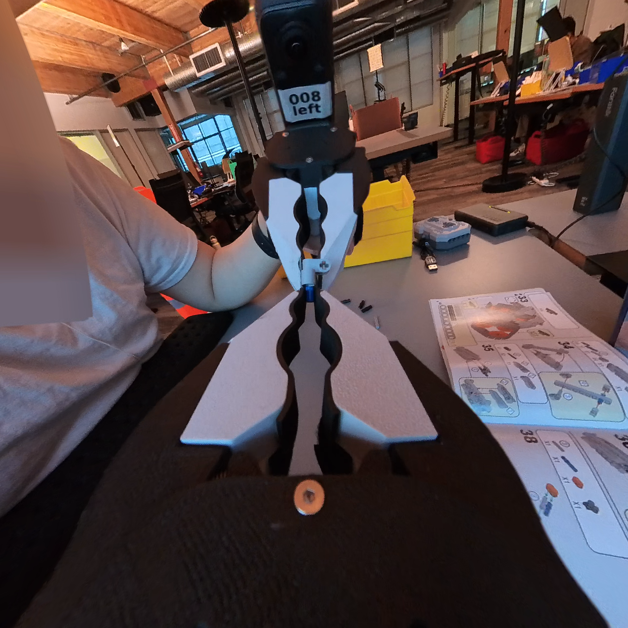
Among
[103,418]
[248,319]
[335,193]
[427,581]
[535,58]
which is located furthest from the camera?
[535,58]

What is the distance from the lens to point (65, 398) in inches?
10.15

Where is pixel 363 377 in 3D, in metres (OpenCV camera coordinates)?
(0.015, 0.020, 0.081)

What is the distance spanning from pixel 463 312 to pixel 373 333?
10.70 inches

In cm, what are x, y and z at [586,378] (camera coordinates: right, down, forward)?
(20.4, 4.9, 19.7)

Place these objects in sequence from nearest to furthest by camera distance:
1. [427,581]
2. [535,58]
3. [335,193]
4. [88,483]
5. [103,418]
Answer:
[427,581], [335,193], [88,483], [103,418], [535,58]

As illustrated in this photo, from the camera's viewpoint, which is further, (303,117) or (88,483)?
(88,483)

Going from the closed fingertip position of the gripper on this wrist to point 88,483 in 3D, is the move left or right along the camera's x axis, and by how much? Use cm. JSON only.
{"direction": "left", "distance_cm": 20.6}

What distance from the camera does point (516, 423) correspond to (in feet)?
0.661

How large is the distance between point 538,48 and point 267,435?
265.37 inches

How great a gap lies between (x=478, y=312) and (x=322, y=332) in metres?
0.283

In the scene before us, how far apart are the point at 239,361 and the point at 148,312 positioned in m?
0.373

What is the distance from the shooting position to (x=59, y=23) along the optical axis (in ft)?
12.810

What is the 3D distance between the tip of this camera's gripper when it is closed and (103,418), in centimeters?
32.2

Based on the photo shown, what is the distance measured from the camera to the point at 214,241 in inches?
126.35

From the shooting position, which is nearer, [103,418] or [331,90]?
[331,90]

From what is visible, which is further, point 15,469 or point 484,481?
point 15,469

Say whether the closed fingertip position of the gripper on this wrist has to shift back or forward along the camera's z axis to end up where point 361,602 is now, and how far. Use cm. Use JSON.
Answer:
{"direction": "back", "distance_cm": 11.4}

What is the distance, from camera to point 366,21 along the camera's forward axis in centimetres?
486.6

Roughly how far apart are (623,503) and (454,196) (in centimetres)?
338.5

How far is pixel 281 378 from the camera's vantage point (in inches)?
3.18

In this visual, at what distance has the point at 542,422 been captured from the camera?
19.6cm

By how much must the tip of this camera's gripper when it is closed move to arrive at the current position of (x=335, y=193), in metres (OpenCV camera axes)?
(0.017, -0.074, 0.036)

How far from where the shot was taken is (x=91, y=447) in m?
0.277

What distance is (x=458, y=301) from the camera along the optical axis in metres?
0.337

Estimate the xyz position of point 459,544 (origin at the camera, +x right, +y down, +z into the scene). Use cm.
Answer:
(2.4, 3.9, 4.4)

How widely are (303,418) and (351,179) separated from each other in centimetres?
21.7
